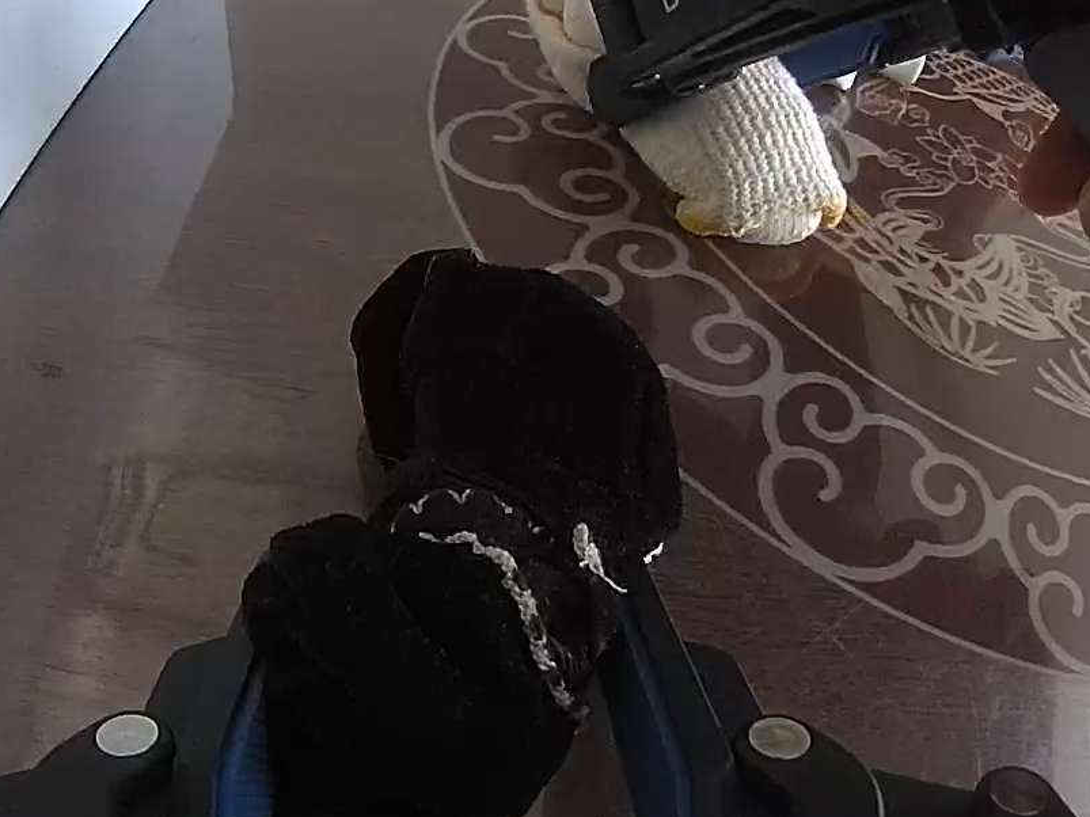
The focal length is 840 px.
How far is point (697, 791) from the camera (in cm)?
7.5
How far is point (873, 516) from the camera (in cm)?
14.4
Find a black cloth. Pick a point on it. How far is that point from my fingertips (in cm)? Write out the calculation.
Where the fingertips would meet: pixel (439, 584), depth ≈ 13.1 cm
Black cloth: pixel (430, 641), depth ≈ 9.2 cm
Ahead = object depth − fingertip depth = 9.2 − 13.1 = -3.9 cm
Right of the fingertips ≈ -0.1 cm
Down from the fingertips ≈ -0.3 cm
Straight-line distance = √(ahead² + right² + down²) = √((-3.9)² + (-0.1)² + (-0.3)²) = 3.9 cm
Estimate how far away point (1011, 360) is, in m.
0.17
